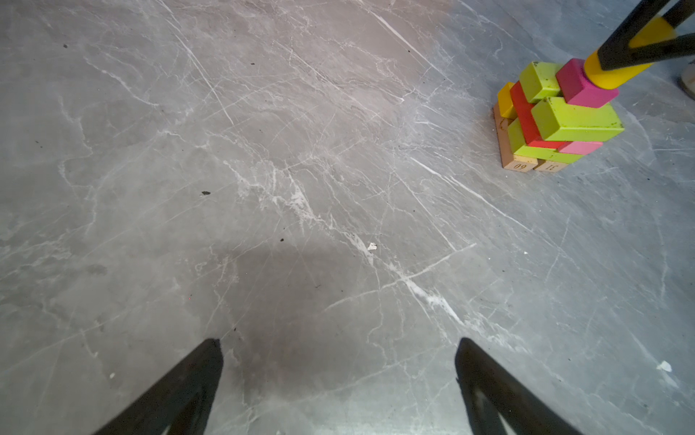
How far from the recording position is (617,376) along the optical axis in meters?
0.185

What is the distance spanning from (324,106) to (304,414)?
0.232 m

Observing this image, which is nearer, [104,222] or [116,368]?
[116,368]

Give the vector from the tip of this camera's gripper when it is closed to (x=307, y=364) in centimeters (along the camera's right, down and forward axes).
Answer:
(-2.0, 4.3, 6.8)

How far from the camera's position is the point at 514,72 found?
295 mm

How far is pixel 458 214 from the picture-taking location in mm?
216

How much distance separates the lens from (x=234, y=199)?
0.194m

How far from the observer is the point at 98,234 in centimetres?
17.2

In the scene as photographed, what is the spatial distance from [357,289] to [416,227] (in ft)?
0.233

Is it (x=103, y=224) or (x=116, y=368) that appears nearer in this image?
(x=116, y=368)

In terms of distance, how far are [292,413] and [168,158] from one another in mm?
198

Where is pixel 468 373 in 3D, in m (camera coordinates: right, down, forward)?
(0.046, 0.053, 0.087)

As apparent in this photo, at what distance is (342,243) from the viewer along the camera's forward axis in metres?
0.193

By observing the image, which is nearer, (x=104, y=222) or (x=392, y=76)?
(x=104, y=222)

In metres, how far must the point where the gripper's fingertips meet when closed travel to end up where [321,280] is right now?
0.088

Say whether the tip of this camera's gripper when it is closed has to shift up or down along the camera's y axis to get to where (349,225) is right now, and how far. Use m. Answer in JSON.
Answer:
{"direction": "up", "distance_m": 0.042}

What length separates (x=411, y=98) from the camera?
25.7 centimetres

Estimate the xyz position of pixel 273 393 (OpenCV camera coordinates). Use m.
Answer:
(-0.041, 0.106, 0.154)

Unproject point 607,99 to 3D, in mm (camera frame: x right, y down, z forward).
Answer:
(209, -82, 190)

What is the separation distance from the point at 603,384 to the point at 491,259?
0.361 feet

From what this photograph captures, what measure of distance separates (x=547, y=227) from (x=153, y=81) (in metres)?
0.382

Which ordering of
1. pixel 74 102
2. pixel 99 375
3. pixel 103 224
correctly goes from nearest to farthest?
1. pixel 99 375
2. pixel 103 224
3. pixel 74 102

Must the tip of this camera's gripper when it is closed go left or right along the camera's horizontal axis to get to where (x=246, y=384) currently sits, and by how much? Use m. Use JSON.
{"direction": "left", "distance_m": 0.057}

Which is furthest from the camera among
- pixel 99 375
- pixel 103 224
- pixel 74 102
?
pixel 74 102

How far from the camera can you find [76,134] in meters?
0.196

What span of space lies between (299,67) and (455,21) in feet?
0.728

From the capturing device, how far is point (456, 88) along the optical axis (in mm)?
272
